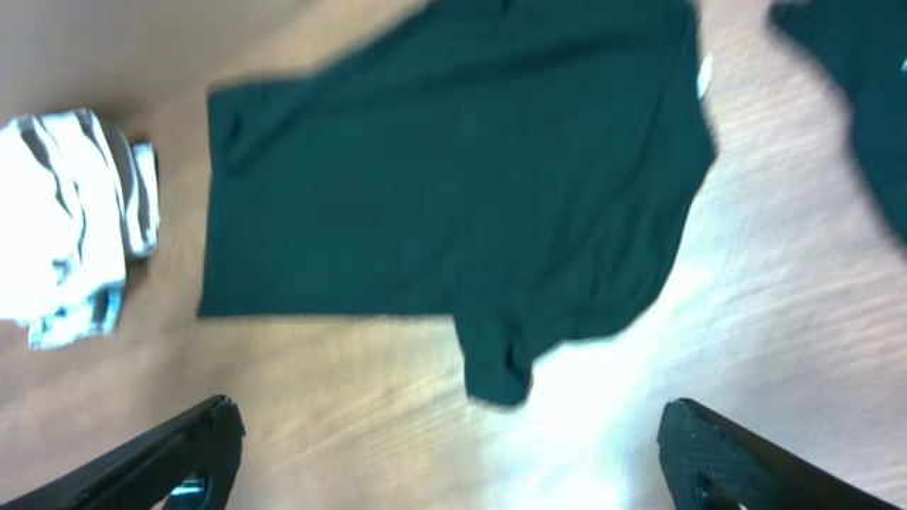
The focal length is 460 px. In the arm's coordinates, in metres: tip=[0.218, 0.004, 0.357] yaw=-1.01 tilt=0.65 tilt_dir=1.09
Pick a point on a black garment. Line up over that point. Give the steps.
Black garment: at (461, 177)
Where the gripper would land: (591, 335)
Error right in the picture ≈ -0.134 m
Error up in the picture ≈ 0.168 m
Picture right, in the arm's axes = (cos(yaw), sin(yaw)) = (cos(-1.01), sin(-1.01)) = (0.532, -0.847)
Picture up, in the arm's axes = (-sin(yaw), cos(yaw)) = (0.847, 0.532)
Move = error right * picture right + error up * picture up = -0.134 * (0.532, -0.847) + 0.168 * (0.847, 0.532) = (0.071, 0.203) m
Target = tip + move = (0.218, 0.004) + (0.071, 0.203) = (0.289, 0.207) m
Distance to move = sqrt(0.071^2 + 0.203^2) = 0.215 m
Lined up to begin with (within 0.02 m)? 0.215 >= 0.02, so no
